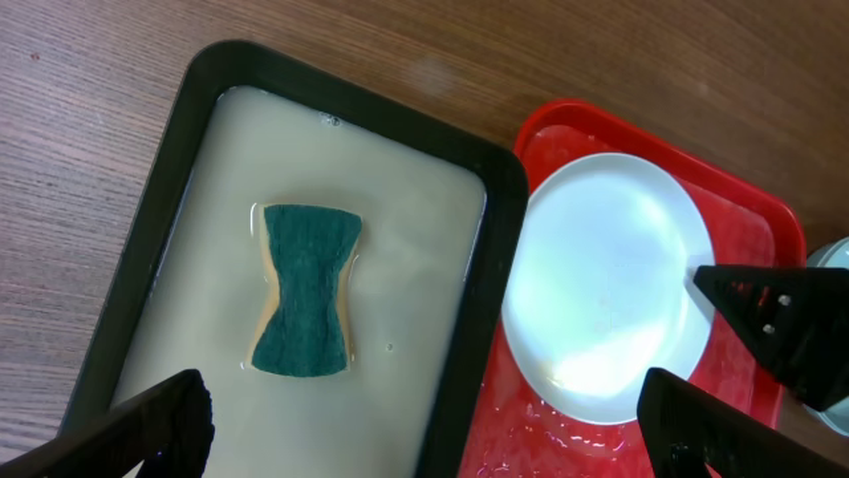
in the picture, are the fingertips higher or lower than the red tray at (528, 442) In the picture, the fingertips appear higher than the red tray at (528, 442).
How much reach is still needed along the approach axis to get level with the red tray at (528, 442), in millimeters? Close to 132 mm.
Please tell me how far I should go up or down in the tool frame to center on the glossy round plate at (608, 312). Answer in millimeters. The TCP, moving up or down in the tool frame to center on the glossy round plate at (608, 312), needs to go 115 mm down.
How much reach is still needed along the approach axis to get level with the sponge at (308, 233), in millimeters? Close to 128 mm.
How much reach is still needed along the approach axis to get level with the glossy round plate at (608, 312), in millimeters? Close to 190 mm.
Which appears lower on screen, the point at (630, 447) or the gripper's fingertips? In the picture, the point at (630, 447) appears lower than the gripper's fingertips.
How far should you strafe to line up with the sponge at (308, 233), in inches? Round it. Roughly 2 in to the left for the sponge at (308, 233).
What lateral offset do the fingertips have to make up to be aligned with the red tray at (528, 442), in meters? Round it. Maybe 0.07 m to the right.
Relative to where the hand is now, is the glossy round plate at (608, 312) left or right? The glossy round plate at (608, 312)? right.
